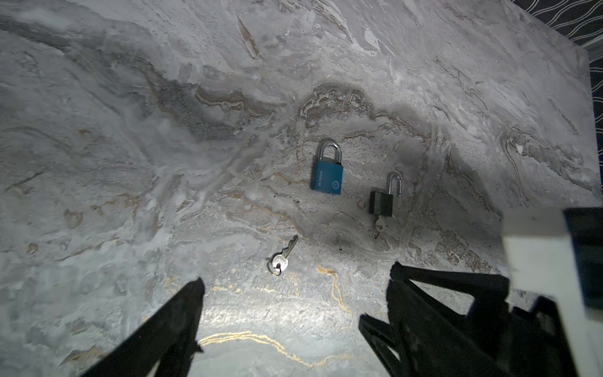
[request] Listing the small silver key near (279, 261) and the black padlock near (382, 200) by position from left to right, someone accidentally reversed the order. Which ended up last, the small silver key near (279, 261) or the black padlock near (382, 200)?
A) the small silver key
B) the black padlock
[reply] A
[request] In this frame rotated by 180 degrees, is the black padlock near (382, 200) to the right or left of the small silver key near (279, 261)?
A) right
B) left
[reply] B
